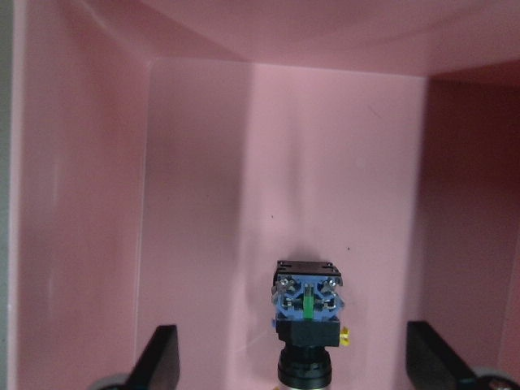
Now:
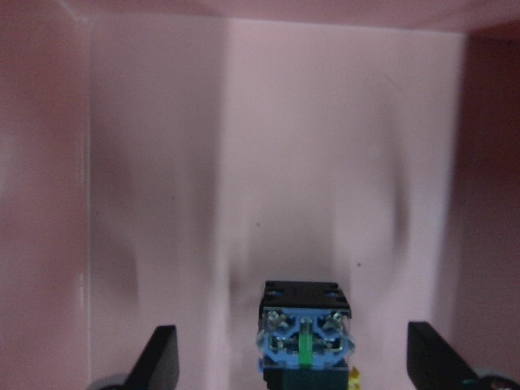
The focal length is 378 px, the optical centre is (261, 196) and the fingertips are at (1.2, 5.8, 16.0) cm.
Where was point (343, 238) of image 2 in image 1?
[336, 229]
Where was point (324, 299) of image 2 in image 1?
[322, 270]
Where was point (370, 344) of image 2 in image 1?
[357, 312]
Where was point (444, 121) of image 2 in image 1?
[412, 142]
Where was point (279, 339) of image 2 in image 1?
[288, 299]
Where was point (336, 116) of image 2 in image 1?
[332, 137]
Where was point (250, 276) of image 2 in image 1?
[265, 257]
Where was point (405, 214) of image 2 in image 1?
[383, 212]
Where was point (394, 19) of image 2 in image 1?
[375, 67]
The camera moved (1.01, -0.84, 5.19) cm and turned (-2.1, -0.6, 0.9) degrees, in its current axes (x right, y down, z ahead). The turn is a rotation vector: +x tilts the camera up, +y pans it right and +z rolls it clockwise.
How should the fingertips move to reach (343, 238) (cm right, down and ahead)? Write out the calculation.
Same point in image 1: (336, 229)
Lens distortion: small
Corrected for the turn = (336, 229) rotated by (2.1, 0.6, -0.9) degrees = (340, 214)
Shift in y = 214 − 238 = -24 px
Pixels from centre = 214 − 196 = 18 px
Depth = (focal length × move down − pixels from centre × move ahead) ÷ shift = (378 × (-0.84) − 18 × 5.19) ÷ (-24) = (-317.52 − 93.42) ÷ (-24) = -410.94 ÷ (-24) = 17.1 cm
Right of the camera = (x − centre x) × depth ÷ focal length = (343 − 261) × 17.1 ÷ 378 = 3.7 cm
Down from the camera = (y − centre y) × depth ÷ focal length = (238 − 196) × 17.1 ÷ 378 = 1.9 cm
Offset = (right, down, depth) − fingertips = (3.7, 1.9, 17.1) − (1.2, 5.8, 16.0) = (2.5, -3.9, 1.1) cm
Is that point where the fingertips would close? no
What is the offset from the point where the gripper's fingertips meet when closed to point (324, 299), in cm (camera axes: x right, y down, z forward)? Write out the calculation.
Same point in image 1: (322, 270)
Lens distortion: small
Corrected for the turn = (322, 270) rotated by (2.1, 0.6, -0.9) degrees = (327, 255)
Shift in y = 255 − 299 = -44 px
Pixels from centre = 255 − 196 = 59 px
Depth = (focal length × move down − pixels from centre × move ahead) ÷ shift = (378 × (-0.84) − 59 × 5.19) ÷ (-44) = (-317.52 − 306.21) ÷ (-44) = -623.73 ÷ (-44) = 14.2 cm
Right of the camera = (x − centre x) × depth ÷ focal length = (324 − 261) × 14.2 ÷ 378 = 2.4 cm
Down from the camera = (y − centre y) × depth ÷ focal length = (299 − 196) × 14.2 ÷ 378 = 3.9 cm
Offset = (right, down, depth) − fingertips = (2.4, 3.9, 14.2) − (1.2, 5.8, 16.0) = (1.2, -1.9, -1.8) cm
Is that point where the fingertips would close? no
